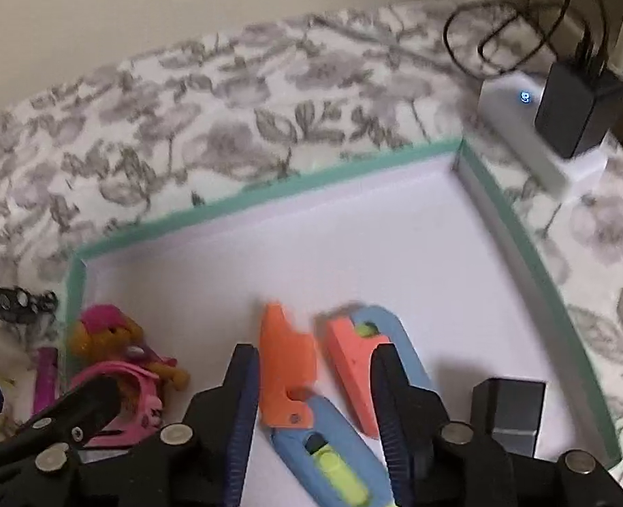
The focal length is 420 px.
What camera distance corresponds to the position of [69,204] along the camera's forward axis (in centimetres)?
33.4

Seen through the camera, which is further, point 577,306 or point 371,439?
point 577,306

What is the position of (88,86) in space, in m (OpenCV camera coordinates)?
(-0.283, -0.211, 0.445)

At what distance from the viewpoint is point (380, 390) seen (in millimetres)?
105

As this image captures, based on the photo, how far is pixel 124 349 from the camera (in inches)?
9.04

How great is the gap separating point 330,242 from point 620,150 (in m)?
0.270

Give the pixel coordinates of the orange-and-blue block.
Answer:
(361, 360)

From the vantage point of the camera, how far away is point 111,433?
0.191 m

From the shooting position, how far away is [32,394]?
0.249 metres

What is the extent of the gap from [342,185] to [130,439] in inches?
8.14

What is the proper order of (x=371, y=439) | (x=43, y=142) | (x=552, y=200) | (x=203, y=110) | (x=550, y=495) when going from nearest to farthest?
(x=550, y=495) → (x=371, y=439) → (x=552, y=200) → (x=203, y=110) → (x=43, y=142)

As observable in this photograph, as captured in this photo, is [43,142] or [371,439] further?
[43,142]

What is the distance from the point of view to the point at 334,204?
29.0 centimetres

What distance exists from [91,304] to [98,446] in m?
0.117

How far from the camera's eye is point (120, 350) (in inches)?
9.05

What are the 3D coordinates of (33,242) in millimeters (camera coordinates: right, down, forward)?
(-255, -10, 323)

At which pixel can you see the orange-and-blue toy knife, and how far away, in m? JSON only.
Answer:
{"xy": [314, 425], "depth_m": 0.200}

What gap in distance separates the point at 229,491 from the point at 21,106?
61.7cm

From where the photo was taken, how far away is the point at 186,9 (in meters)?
0.433
